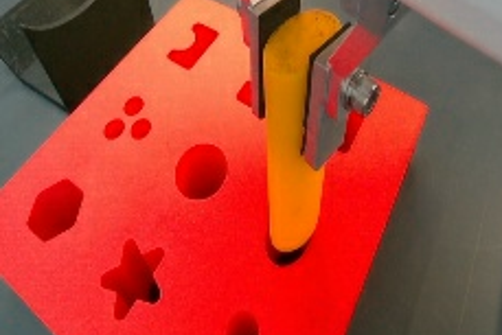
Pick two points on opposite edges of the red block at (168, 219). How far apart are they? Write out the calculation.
Physical size ≈ 22.6 cm
Endpoints: (35, 155), (351, 308)
Size in pixels = sqrt((351 - 35)^2 + (308 - 155)^2) = 351 px
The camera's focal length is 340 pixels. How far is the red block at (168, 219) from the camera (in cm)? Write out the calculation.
Distance from the camera = focal length * physical size / size in pixels = 340 * 22.6 / 351 = 21.9 cm
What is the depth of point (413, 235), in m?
0.26
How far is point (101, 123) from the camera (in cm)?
25.1
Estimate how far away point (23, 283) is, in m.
0.20
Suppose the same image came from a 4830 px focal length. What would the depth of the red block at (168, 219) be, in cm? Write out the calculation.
Distance from the camera = focal length * physical size / size in pixels = 4830 * 22.6 / 351 = 311.0 cm
